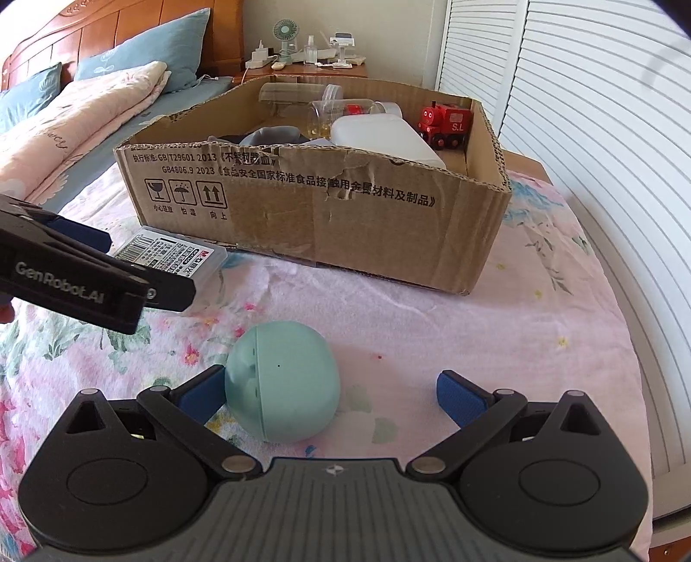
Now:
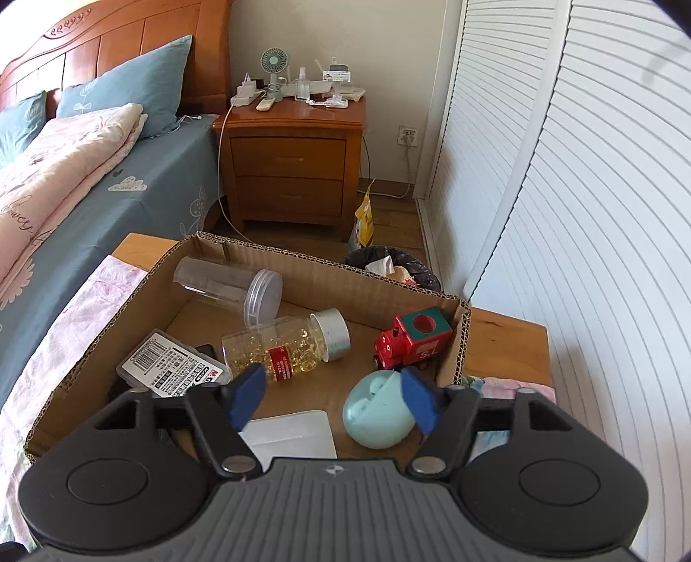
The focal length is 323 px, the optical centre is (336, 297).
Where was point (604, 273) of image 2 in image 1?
[578, 133]
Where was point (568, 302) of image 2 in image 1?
[557, 168]
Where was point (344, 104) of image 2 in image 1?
[349, 66]
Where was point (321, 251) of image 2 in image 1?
hidden
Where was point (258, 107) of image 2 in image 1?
[272, 67]
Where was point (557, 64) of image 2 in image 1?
[525, 10]
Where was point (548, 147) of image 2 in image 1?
[524, 69]
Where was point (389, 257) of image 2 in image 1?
hidden
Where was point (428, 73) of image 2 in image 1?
[420, 44]
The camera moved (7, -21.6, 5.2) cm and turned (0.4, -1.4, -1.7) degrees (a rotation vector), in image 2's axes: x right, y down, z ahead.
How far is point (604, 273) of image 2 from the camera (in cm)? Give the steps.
Same point in image 1: (578, 133)
Lens distortion: too large to triangulate
Depth by eye ≈ 29.3 cm
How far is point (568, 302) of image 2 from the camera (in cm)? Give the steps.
Same point in image 1: (557, 168)
Lens distortion: too large to triangulate
Depth by eye ≈ 36.8 cm
